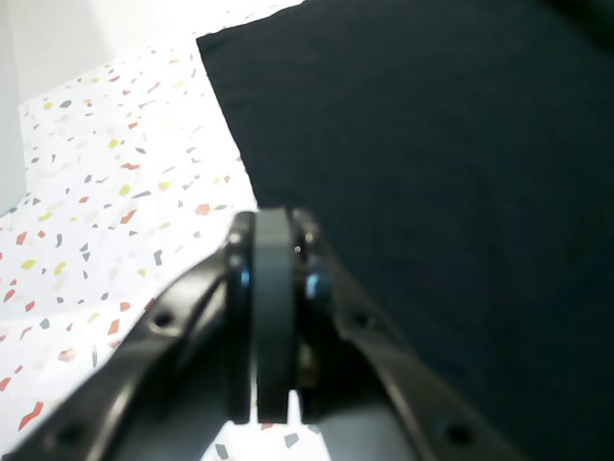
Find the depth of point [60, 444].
approximately 5.7 cm

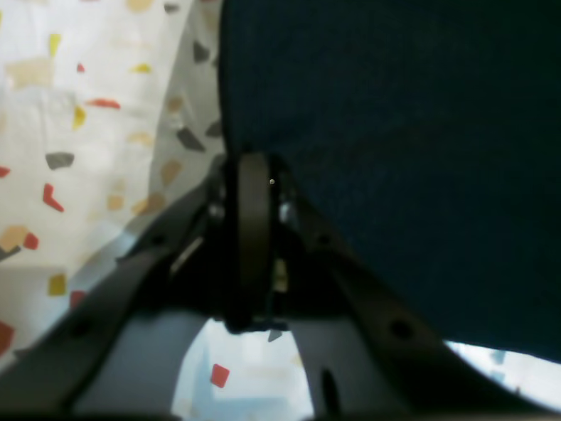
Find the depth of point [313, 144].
approximately 15.3 cm

